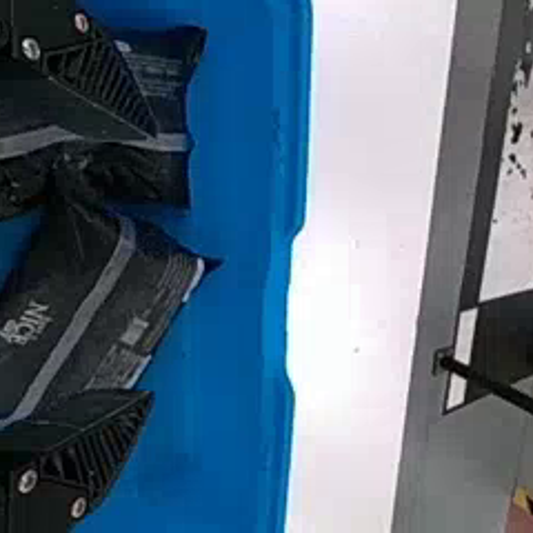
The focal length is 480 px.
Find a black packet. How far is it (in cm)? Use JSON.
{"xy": [107, 278], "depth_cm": 21.4}
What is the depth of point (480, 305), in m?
1.860
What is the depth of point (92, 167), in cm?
22.3
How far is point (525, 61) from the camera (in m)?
1.642
